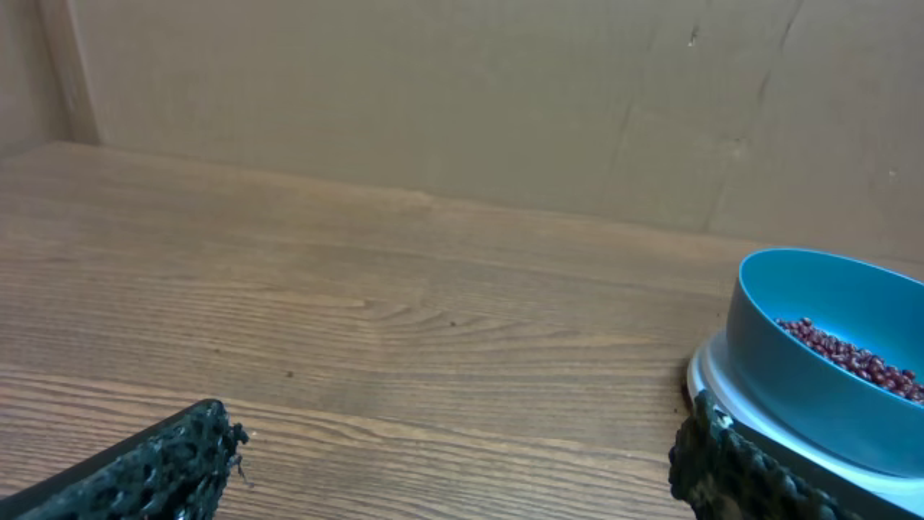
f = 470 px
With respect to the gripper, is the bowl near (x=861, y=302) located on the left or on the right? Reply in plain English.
Measured against the claw, the bowl lies right.
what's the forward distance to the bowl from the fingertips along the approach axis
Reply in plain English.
The axial distance from the jaws to the bowl is 8.9 in.
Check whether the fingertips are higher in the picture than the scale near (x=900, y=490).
Yes.
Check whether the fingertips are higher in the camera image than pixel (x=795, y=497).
Yes.
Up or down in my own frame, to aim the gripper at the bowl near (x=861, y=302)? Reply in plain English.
In the gripper's own frame, pointing straight at the bowl near (x=861, y=302) requires the gripper to move down.
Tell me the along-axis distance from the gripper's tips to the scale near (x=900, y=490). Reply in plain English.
Counting only the direction the gripper points, the scale is ahead of the jaw tips by 4.3 in.
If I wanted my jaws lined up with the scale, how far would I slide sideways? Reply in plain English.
The horizontal offset in the image from the tool tip to the scale is 9.7 in to the right.
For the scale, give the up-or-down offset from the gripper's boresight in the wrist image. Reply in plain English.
The up/down offset of the scale from the tool axis, in the gripper's frame, is 6.3 in down.
